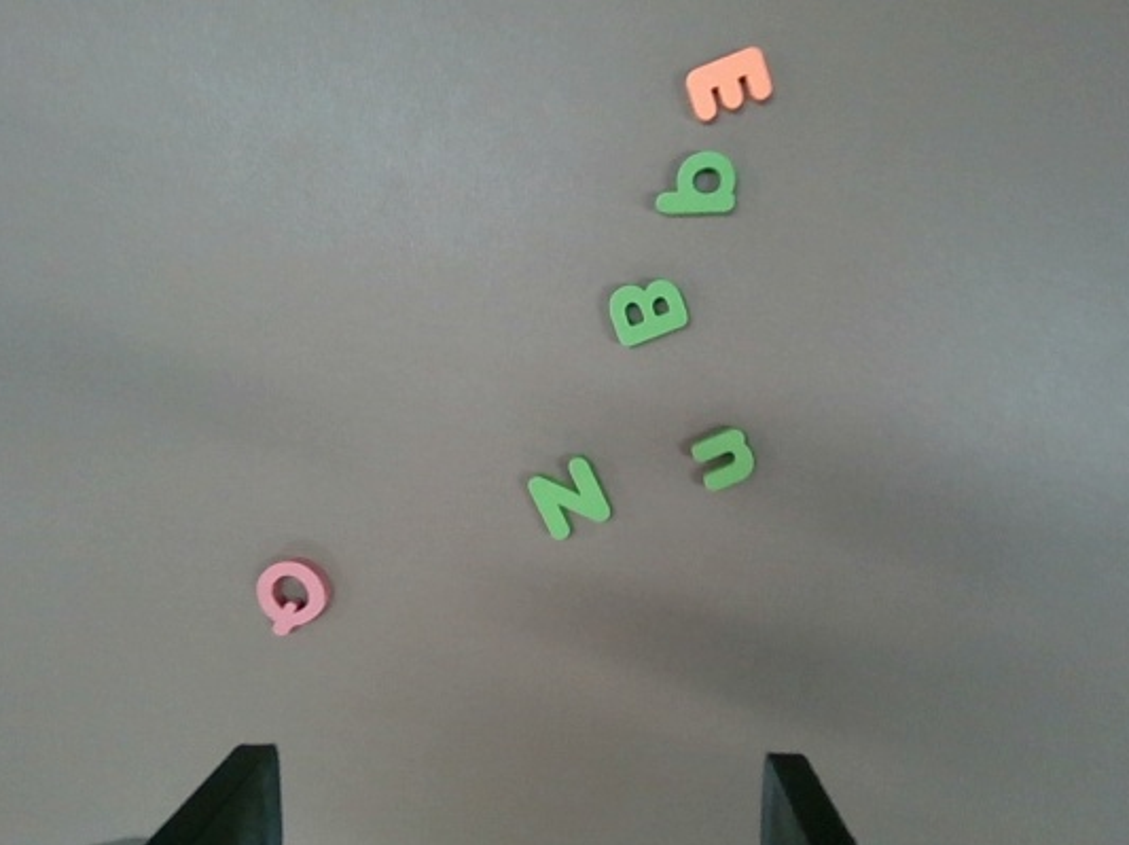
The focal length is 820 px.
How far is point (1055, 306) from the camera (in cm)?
35.6
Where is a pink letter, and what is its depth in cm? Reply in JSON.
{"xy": [287, 591], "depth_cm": 39.7}
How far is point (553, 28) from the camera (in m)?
0.337
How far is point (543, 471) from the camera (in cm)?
38.0
